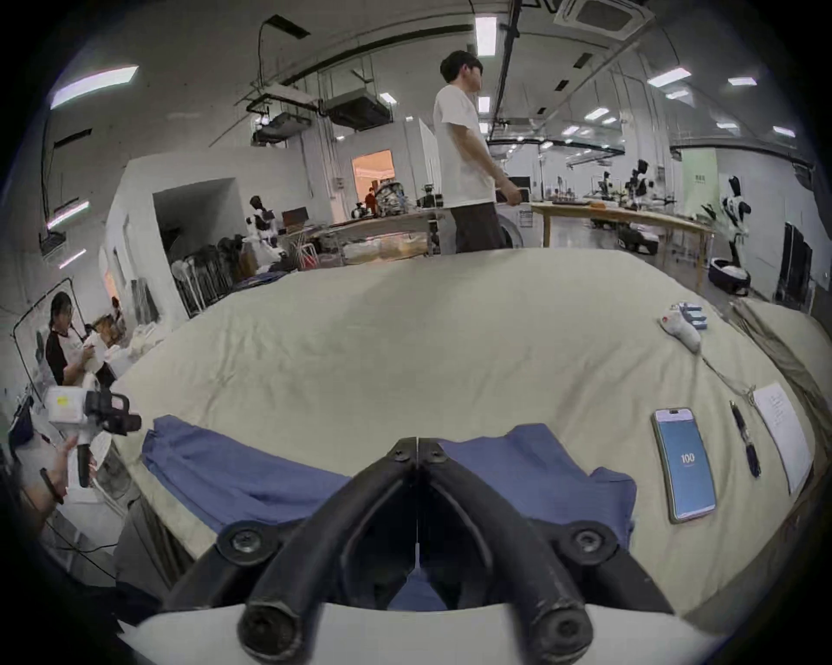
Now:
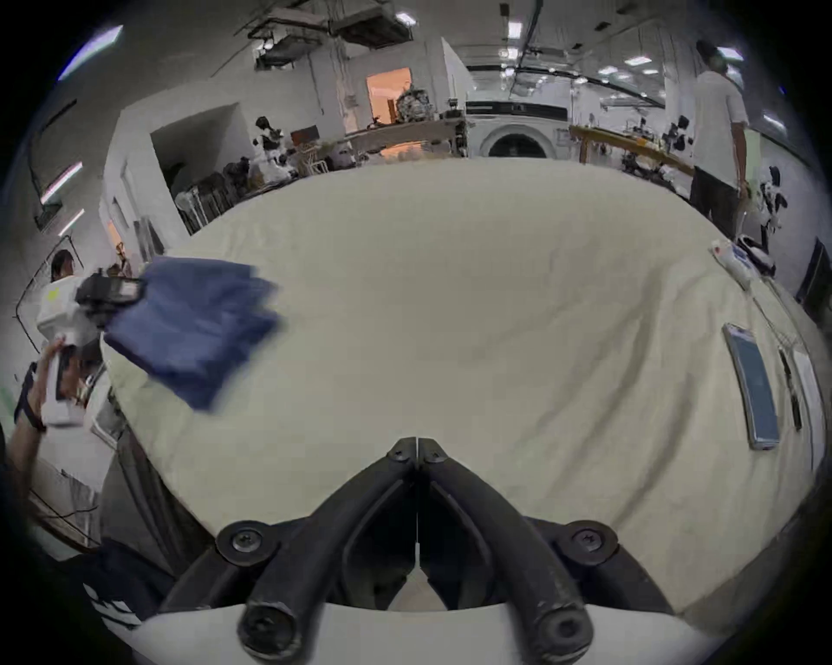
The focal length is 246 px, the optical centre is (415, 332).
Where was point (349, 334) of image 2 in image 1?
[323, 460]
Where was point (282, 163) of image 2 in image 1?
[273, 244]
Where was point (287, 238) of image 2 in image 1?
[274, 356]
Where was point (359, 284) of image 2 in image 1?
[330, 417]
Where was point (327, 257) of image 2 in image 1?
[307, 386]
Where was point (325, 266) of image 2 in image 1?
[306, 395]
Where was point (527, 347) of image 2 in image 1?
hidden
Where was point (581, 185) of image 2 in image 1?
[533, 281]
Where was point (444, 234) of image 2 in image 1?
[399, 367]
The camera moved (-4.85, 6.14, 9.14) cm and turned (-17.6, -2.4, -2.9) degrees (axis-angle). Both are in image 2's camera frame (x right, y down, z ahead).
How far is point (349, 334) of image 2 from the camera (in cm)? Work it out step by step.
Match in image 1: (323, 460)
Lens distortion: too large to triangulate
Estimated depth ≈ 20.9 cm
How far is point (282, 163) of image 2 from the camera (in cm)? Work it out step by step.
Match in image 1: (273, 244)
Lens distortion: too large to triangulate
Estimated depth ≈ 289.1 cm
